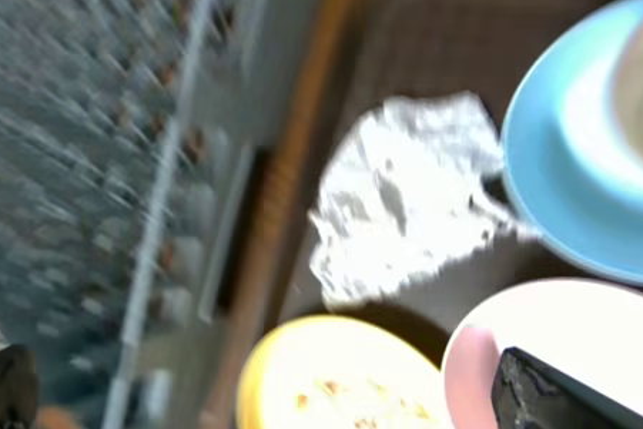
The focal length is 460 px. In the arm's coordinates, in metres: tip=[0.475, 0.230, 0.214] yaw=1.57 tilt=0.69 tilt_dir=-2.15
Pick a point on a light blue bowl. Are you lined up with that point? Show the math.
Light blue bowl: pixel (639, 247)
Where the gripper would land, going straight down: (470, 254)
Gap right in the image ≈ 0.076 m
Gap up in the image ≈ 0.014 m
Image right, in the arm's axes = (cos(yaw), sin(yaw)) = (cos(1.57), sin(1.57)) = (0.001, 1.000)
Image up, in the arm's axes = (-sin(yaw), cos(yaw)) = (-1.000, 0.001)
Move = gap right × image right + gap up × image up = 0.076 × (0.001, 1.000) + 0.014 × (-1.000, 0.001) = (-0.014, 0.076) m
Goal = tip + move = (0.475, 0.230) + (-0.014, 0.076) = (0.461, 0.306) m
Distance to move = √((-0.014)² + 0.076²) = 0.077 m
Lined up (within 0.02 m)? 0.077 ≥ 0.02, so no
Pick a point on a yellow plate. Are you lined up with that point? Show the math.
Yellow plate: pixel (322, 347)
Where the gripper would land, going straight down: (470, 254)
Gap right in the image ≈ -0.096 m
Gap up in the image ≈ -0.076 m
Image right, in the arm's axes = (cos(yaw), sin(yaw)) = (cos(1.57), sin(1.57)) = (0.001, 1.000)
Image up, in the arm's axes = (-sin(yaw), cos(yaw)) = (-1.000, 0.001)
Move = gap right × image right + gap up × image up = -0.096 × (0.001, 1.000) + (-0.076) × (-1.000, 0.001) = (0.076, -0.096) m
Goal = tip + move = (0.475, 0.230) + (0.076, -0.096) = (0.551, 0.134) m
Distance to move = √(0.076² + (-0.096)²) = 0.122 m
Lined up (within 0.02 m)? 0.122 ≥ 0.02, so no
